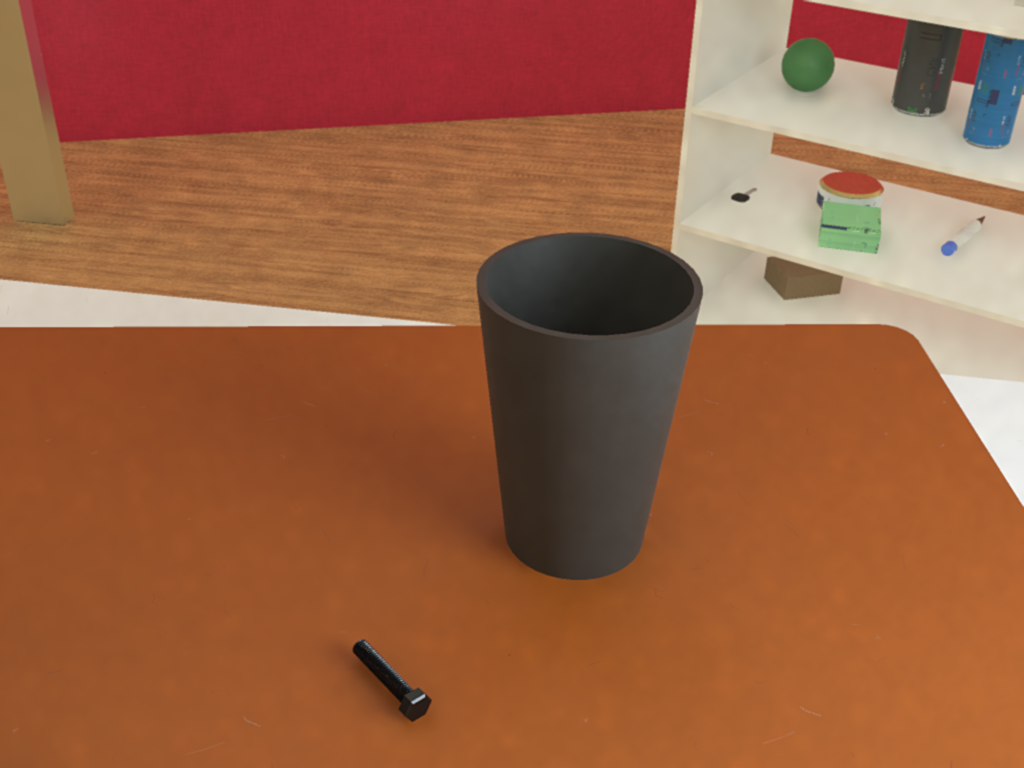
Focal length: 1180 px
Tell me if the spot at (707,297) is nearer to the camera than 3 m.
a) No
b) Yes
b)

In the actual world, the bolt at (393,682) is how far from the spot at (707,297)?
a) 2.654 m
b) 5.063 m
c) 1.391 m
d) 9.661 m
c)

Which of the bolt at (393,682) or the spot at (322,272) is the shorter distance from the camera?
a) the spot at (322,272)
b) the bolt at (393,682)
b)

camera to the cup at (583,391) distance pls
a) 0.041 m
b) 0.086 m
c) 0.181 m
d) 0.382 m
d)

